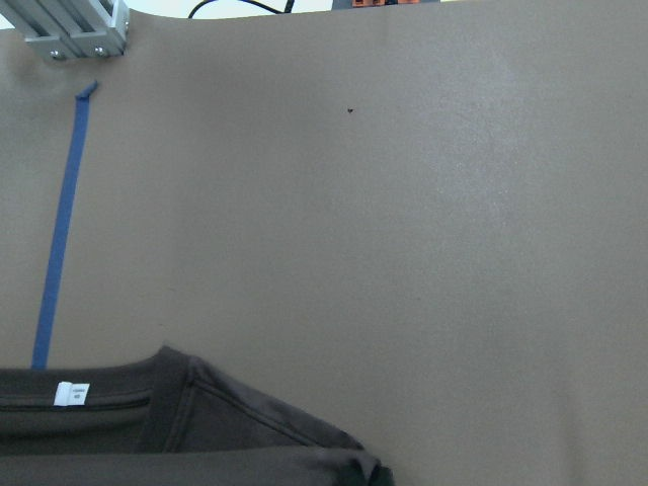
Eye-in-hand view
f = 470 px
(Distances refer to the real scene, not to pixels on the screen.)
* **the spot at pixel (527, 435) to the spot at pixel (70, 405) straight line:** 253 millimetres
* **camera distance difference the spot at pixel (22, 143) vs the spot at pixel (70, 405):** 55 millimetres
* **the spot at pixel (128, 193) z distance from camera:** 305 millimetres
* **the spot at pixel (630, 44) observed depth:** 293 millimetres
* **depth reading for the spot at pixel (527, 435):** 240 millimetres
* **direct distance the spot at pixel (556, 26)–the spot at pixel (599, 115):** 68 millimetres
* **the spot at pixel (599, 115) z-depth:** 283 millimetres
